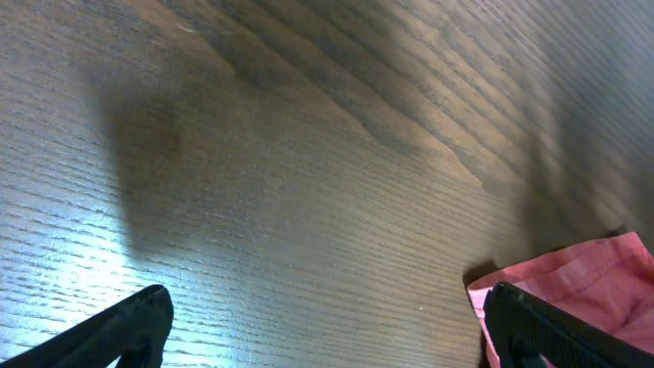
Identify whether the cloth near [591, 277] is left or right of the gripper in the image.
right
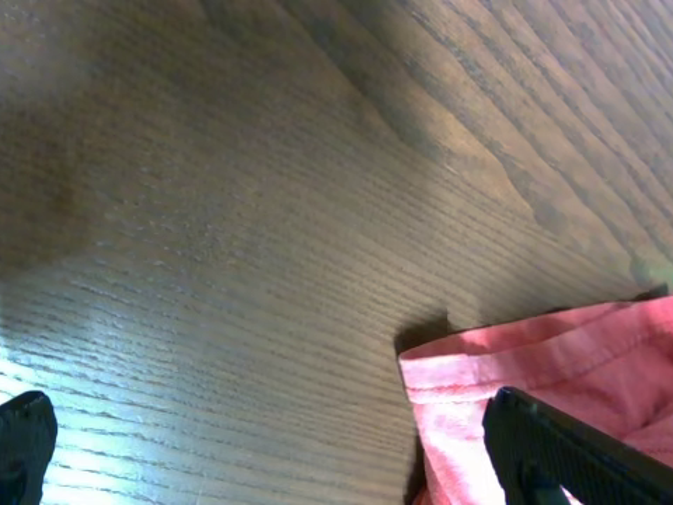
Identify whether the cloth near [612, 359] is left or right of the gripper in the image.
right
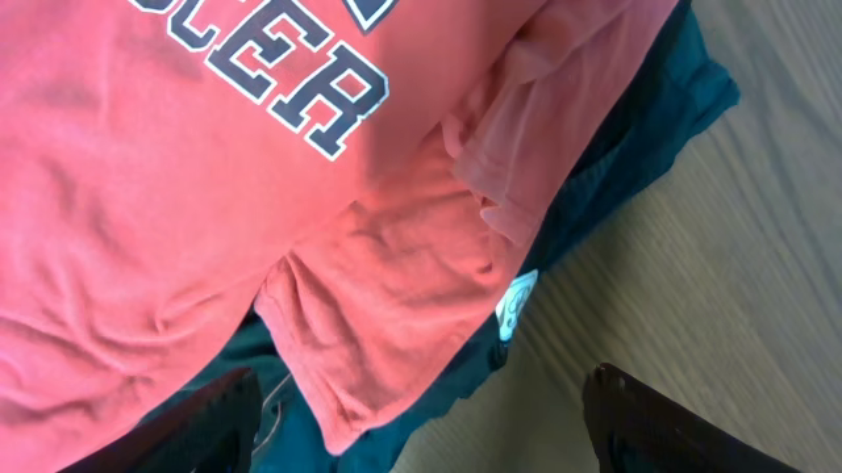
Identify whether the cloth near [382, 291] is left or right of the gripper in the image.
left
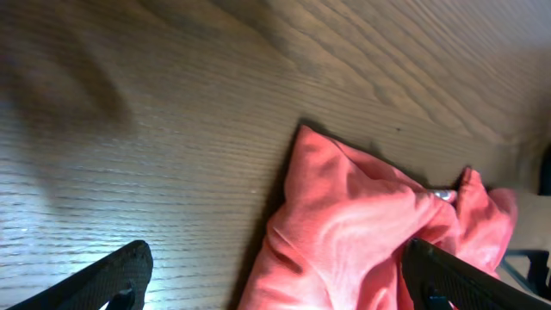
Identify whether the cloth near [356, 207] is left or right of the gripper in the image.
right
